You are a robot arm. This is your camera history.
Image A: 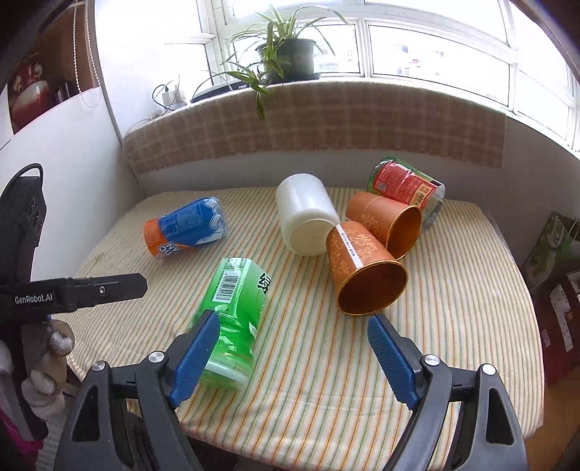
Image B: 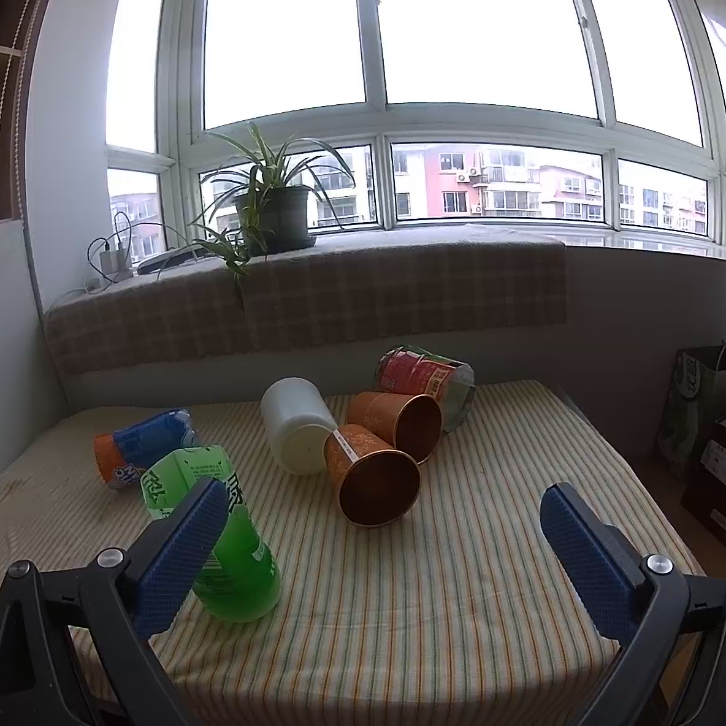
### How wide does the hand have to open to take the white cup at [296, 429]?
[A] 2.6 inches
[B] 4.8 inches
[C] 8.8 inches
A

